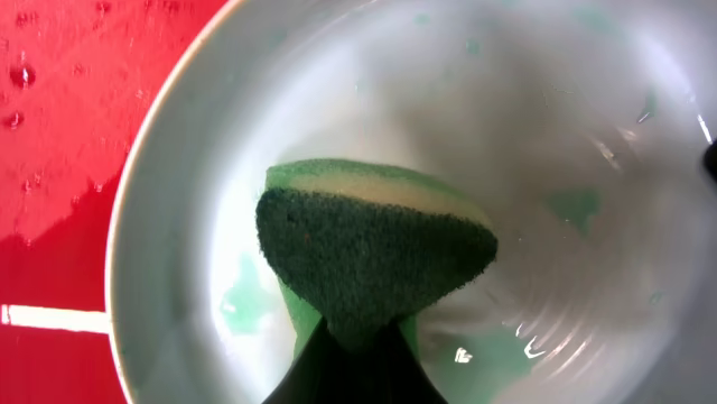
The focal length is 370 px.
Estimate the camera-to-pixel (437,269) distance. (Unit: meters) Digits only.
0.083
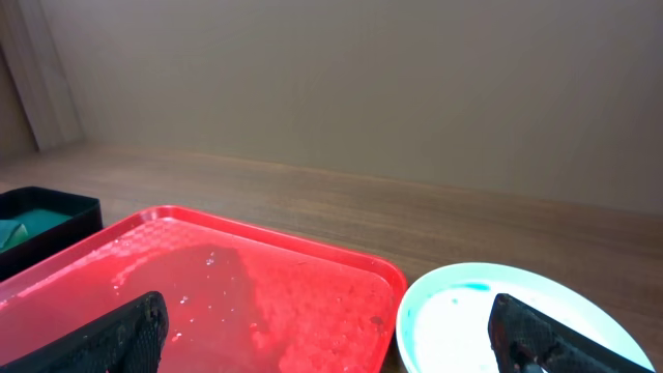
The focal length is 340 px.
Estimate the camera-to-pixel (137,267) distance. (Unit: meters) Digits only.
0.399
